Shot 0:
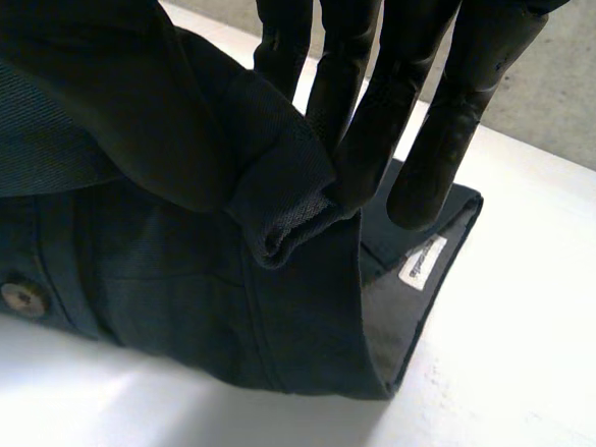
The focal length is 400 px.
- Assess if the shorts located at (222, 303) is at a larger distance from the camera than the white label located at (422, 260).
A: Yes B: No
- B: No
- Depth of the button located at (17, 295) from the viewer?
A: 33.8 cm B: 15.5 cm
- B: 15.5 cm
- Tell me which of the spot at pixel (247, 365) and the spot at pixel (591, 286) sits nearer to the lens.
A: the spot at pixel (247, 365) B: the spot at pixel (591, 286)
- A: the spot at pixel (247, 365)
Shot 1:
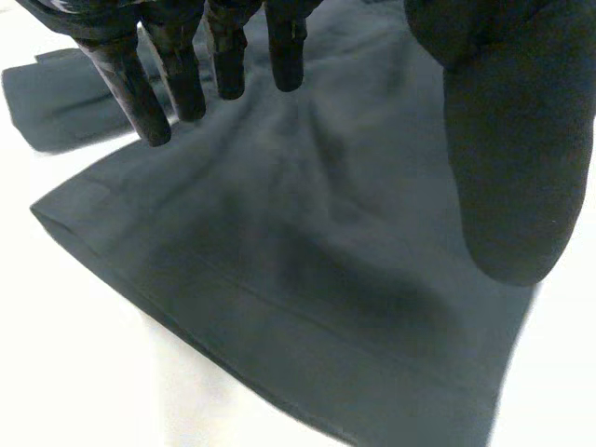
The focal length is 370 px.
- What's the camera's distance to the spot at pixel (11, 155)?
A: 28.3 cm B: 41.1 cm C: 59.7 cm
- A: 28.3 cm
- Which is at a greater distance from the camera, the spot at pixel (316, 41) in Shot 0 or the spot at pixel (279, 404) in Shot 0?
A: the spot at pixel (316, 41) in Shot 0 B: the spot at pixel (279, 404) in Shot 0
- A: the spot at pixel (316, 41) in Shot 0
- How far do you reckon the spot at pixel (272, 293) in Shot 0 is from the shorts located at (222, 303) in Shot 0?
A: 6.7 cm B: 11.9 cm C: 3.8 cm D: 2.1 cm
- D: 2.1 cm
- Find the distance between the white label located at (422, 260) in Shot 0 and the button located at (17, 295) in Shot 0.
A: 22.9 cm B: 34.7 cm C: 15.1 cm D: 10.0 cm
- A: 22.9 cm
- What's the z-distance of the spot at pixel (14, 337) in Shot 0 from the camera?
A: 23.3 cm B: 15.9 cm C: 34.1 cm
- B: 15.9 cm
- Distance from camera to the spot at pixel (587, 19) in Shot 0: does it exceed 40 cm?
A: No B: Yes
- B: Yes
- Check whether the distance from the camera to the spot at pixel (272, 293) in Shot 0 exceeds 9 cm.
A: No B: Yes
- B: Yes
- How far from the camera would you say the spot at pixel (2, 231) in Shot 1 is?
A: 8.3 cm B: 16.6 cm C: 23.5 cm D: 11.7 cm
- C: 23.5 cm
